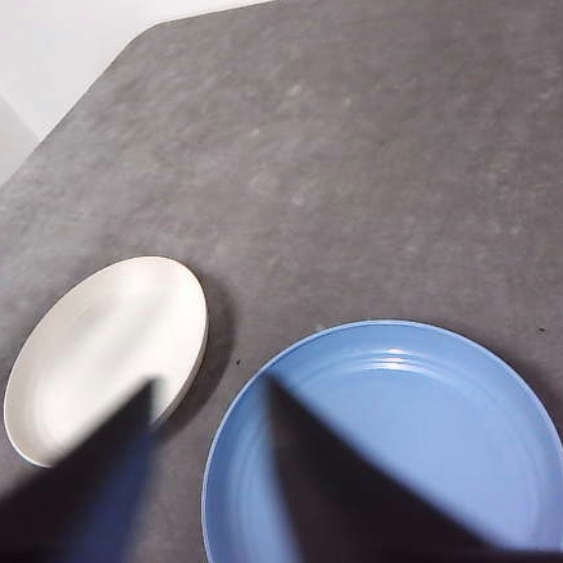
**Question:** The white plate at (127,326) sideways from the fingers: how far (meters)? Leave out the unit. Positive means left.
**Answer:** +0.072

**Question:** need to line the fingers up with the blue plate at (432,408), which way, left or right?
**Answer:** right

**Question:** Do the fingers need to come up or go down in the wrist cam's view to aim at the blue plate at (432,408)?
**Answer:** down

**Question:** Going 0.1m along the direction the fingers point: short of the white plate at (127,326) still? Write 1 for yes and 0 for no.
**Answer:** 1

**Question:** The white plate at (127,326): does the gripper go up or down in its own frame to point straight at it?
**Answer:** down

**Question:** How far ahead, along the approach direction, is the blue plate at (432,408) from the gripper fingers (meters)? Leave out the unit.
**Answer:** 0.182

